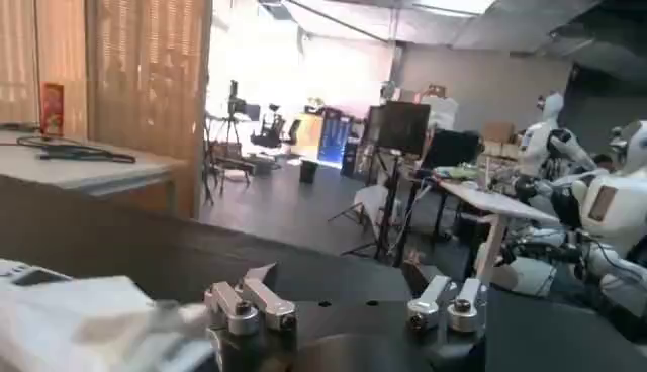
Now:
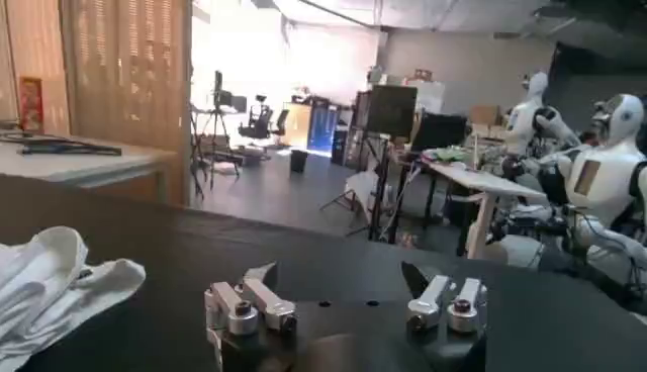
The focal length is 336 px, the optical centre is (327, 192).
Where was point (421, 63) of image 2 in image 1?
[435, 78]
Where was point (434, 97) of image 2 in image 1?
[446, 114]
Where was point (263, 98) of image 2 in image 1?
[276, 108]
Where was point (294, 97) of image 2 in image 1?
[307, 107]
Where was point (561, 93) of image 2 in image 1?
[577, 114]
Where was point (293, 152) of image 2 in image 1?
[304, 162]
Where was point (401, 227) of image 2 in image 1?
[409, 244]
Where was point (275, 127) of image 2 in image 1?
[287, 137]
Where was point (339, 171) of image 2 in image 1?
[348, 183]
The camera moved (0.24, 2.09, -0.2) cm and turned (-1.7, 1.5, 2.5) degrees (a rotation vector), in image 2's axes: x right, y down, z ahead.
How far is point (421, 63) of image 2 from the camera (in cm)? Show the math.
In image 1: (435, 78)
Lens distortion: small
With the camera's turn undone = (435, 78) rotated by (1.7, -1.5, -2.5) degrees = (421, 63)
Shift in x = 421 − 421 = 0 px, too small to triangulate
Depth by eye ≈ 666.9 cm
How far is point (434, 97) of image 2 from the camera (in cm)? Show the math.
In image 1: (446, 114)
Lens distortion: small
With the camera's turn undone = (446, 114) rotated by (1.7, -1.5, -2.5) degrees = (433, 99)
Shift in y = 99 − 97 = 2 px, too small to triangulate
Depth by eye ≈ 664.7 cm
